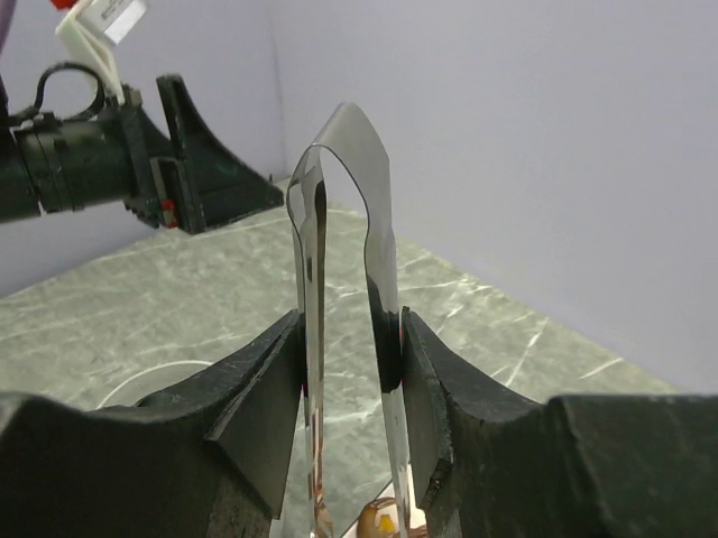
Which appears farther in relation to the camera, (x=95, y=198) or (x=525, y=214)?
(x=525, y=214)

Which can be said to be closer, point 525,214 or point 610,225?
point 610,225

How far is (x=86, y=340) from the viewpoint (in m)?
0.530

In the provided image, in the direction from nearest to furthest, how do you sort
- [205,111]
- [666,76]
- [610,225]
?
[666,76] → [610,225] → [205,111]

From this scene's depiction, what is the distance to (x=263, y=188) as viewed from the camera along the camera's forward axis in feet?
1.112

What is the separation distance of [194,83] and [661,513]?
776 millimetres

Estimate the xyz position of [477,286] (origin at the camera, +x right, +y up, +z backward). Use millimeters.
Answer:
(151, -27, -604)

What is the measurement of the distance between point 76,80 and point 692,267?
2.463 feet

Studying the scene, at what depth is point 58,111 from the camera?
0.571 meters

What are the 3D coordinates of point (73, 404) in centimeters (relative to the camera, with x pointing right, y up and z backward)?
(-31.1, -14.6, -46.2)

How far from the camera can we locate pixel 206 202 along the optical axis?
1.026ft

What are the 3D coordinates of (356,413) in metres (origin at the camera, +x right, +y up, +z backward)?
(-0.011, -0.151, -0.452)

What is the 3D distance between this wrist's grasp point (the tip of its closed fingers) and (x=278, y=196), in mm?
223

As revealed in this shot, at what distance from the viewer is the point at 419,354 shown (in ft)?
0.338

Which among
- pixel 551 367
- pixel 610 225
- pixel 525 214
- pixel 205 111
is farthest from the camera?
pixel 205 111

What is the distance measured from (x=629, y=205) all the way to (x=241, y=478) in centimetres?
47.0

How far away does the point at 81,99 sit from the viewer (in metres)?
0.582

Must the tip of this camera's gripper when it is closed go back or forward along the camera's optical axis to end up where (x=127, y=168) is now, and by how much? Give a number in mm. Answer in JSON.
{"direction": "forward", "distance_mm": 147}

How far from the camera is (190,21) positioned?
2.095 ft

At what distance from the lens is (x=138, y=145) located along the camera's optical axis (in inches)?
11.42

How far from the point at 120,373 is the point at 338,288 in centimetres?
27.7

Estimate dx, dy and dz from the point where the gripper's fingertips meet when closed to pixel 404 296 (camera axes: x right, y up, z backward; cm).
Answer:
(5.5, -2.1, -43.9)

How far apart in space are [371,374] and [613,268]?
0.289 metres

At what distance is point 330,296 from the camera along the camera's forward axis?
58.9cm

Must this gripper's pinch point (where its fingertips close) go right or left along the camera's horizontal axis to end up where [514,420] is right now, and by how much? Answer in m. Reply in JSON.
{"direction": "right", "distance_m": 0.019}

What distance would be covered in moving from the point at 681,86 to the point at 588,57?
83mm
